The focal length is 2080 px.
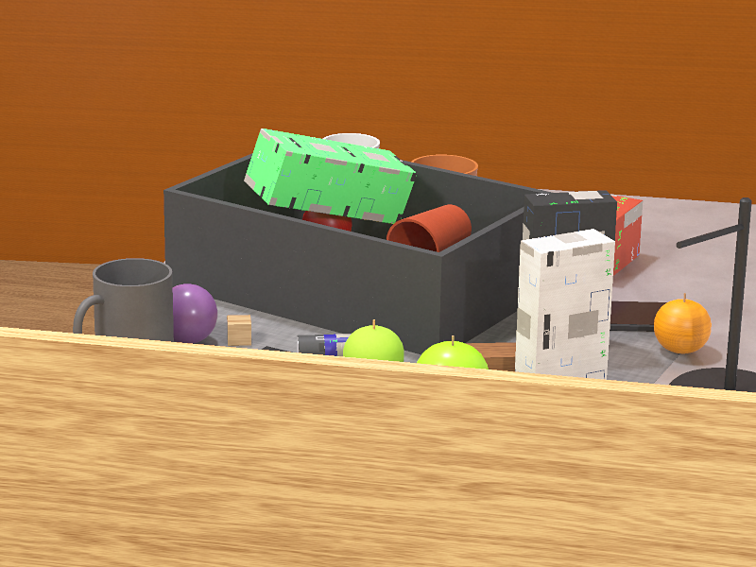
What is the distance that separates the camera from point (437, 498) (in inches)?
70.02

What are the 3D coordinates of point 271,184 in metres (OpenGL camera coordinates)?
(-0.122, 0.113, -2.384)

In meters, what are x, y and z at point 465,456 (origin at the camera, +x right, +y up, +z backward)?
(0.074, -0.147, -1.760)

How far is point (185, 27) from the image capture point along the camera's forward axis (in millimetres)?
4829

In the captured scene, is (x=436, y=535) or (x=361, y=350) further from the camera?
(x=361, y=350)

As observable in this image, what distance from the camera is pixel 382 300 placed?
229.0 centimetres

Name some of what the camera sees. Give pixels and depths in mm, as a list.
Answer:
- ball (193, 314): 2261 mm
- box (565, 304): 2131 mm

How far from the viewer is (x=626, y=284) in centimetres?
249.3

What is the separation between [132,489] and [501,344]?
552 mm

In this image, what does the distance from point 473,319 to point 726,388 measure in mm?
307

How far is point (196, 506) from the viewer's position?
182.4 cm

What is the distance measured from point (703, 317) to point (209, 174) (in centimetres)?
61.6

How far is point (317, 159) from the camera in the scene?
7.836 feet

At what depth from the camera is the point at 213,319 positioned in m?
2.28

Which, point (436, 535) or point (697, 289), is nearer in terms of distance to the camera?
point (436, 535)

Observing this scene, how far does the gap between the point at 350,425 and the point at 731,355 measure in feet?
1.80

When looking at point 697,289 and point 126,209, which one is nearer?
point 697,289

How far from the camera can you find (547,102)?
4.82 metres
